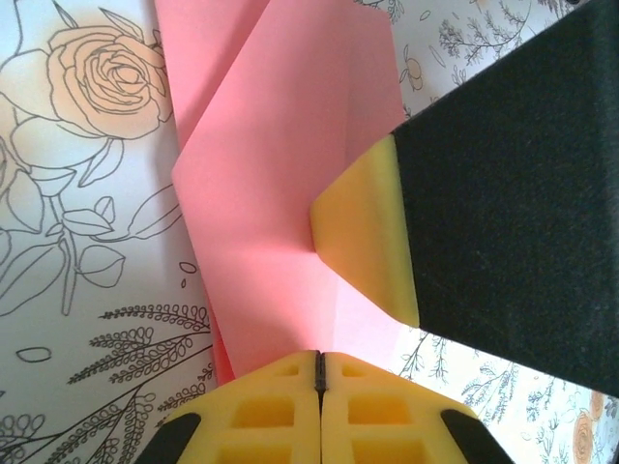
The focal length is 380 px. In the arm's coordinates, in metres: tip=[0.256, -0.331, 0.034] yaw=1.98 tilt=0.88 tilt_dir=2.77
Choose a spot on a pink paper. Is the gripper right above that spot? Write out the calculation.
Pink paper: at (280, 193)
Where the gripper would land: (277, 359)
Error right in the picture ~ -0.006 m
Error up in the picture ~ 0.045 m
Picture right, in the arm's axes = (cos(yaw), sin(yaw)) = (cos(1.98), sin(1.98)) = (-0.398, 0.917)
Picture up, in the arm's axes = (-sin(yaw), cos(yaw)) = (-0.917, -0.398)
Move = error right * picture right + error up * picture up = -0.006 * (-0.398, 0.917) + 0.045 * (-0.917, -0.398) = (-0.039, -0.023) m
Goal = tip + move = (0.256, -0.331) + (-0.039, -0.023) = (0.217, -0.354) m
Distance to move = sqrt((-0.039)**2 + (-0.023)**2) = 0.045 m
Lined up (within 0.02 m)? 0.045 >= 0.02, so no
